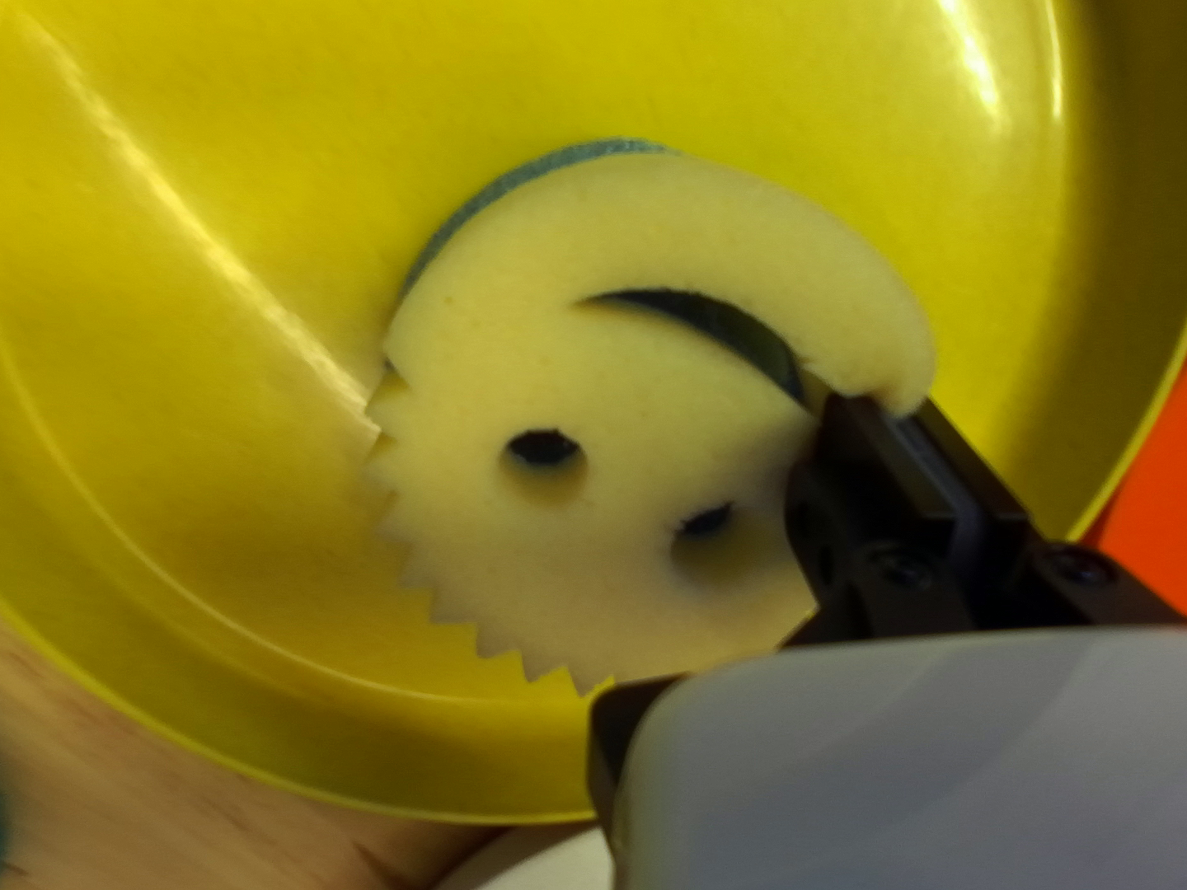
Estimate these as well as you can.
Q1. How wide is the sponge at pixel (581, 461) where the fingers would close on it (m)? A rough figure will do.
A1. Width-wise, the sponge at pixel (581, 461) comes in at 0.07 m.

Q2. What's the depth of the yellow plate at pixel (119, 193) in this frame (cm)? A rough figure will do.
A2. The yellow plate at pixel (119, 193) sits 16 cm from the camera.

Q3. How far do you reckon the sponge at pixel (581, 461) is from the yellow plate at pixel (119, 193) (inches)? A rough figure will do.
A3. Measured point to point, the sponge at pixel (581, 461) and the yellow plate at pixel (119, 193) are 4 in apart.

